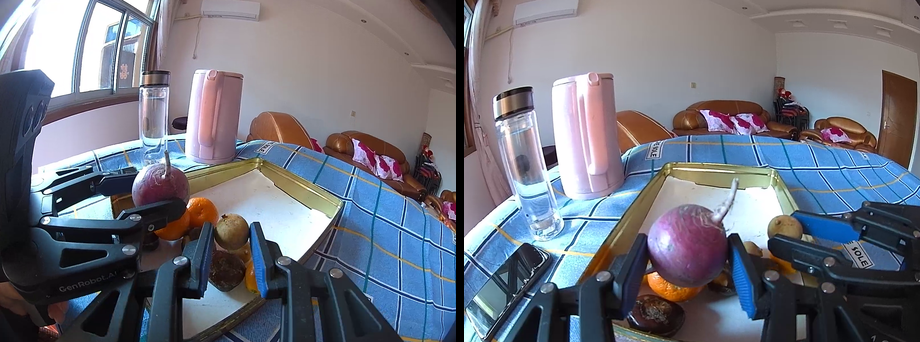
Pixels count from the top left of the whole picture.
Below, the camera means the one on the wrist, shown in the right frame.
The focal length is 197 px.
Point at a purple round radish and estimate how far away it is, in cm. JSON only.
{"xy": [687, 245], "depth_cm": 9.3}
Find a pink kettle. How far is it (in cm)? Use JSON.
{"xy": [585, 136], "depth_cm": 26.6}
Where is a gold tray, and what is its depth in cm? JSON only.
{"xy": [719, 169], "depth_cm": 33.6}
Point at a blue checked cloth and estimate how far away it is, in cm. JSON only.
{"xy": [838, 168], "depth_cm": 38.8}
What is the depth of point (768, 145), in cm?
43.7
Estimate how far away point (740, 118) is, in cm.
265.5
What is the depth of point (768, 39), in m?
3.21
